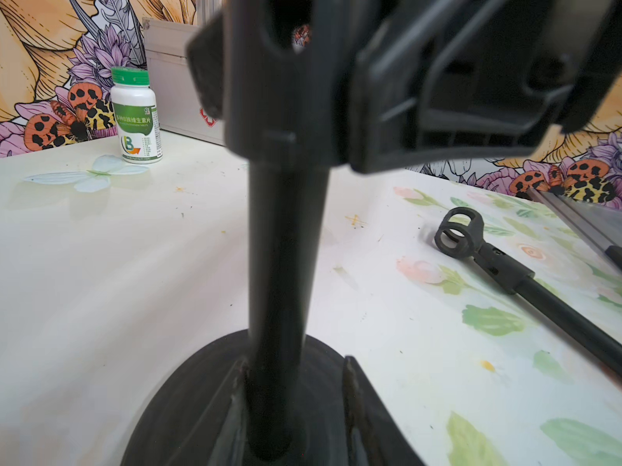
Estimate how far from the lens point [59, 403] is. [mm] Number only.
120
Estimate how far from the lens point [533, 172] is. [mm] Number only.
516
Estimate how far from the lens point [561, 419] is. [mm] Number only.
159
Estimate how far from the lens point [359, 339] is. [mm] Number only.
178
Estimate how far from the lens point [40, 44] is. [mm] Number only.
330
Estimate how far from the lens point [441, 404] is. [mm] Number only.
152
